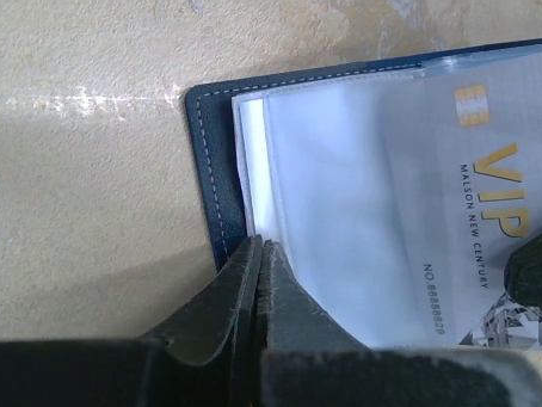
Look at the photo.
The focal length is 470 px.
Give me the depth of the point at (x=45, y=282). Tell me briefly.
About 13 cm from the camera.

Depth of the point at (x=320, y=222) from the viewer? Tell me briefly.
Its depth is about 15 cm.

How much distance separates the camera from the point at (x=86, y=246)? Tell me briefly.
About 13 cm from the camera.

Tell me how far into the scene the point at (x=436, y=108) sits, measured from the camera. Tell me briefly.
14 cm from the camera.

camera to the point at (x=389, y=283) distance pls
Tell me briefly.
Depth: 16 cm.

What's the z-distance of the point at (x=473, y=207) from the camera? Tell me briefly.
13 cm.

